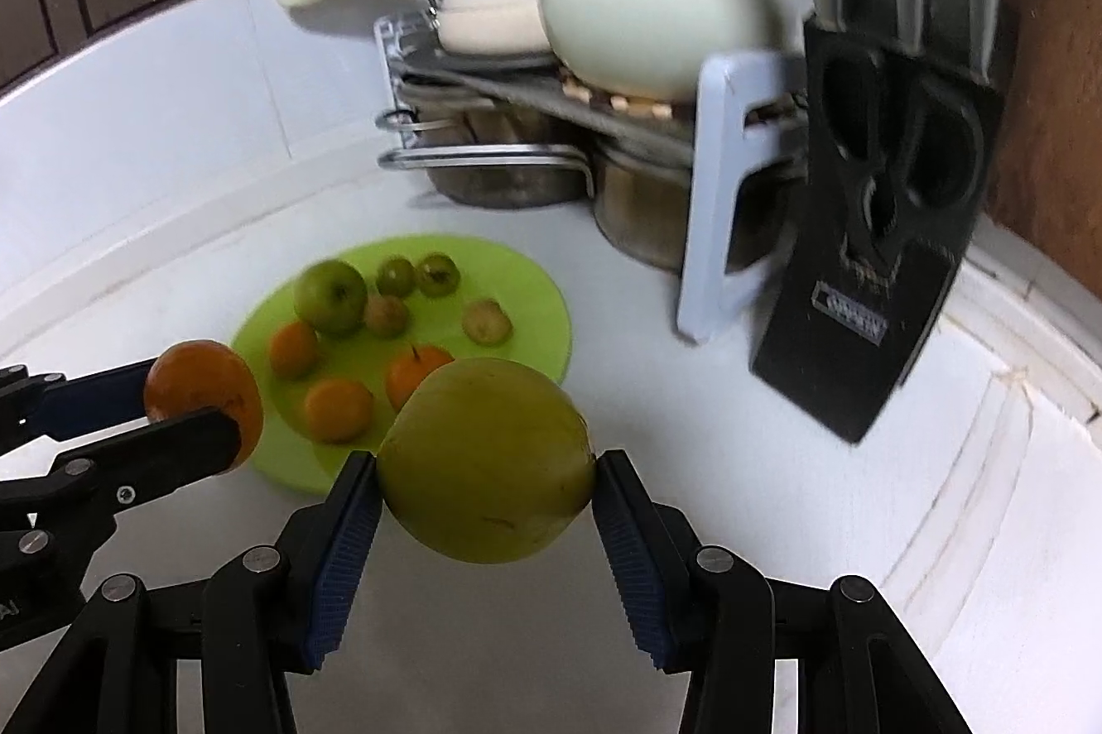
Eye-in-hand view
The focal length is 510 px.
If the orange at (191, 376) were picked up and set down at the yellow-green fruit at (486, 462), it would have traveled across the image to the right.
Horizontally in the image, the green apple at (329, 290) is, relative to the green plate at (495, 271), to the left.
the depth move for the green apple to reach the yellow-green fruit at (486, 462), relative to the camera, is closer
versus the green plate at (495, 271), the yellow-green fruit at (486, 462) in camera depth: closer
toward the green apple, the camera-relative depth direction for the orange at (191, 376): farther
In image terms, the vertical direction the yellow-green fruit at (486, 462) must move to reach the green plate at (495, 271) is up.
The vertical direction in the picture that takes the yellow-green fruit at (486, 462) to the green apple is up.
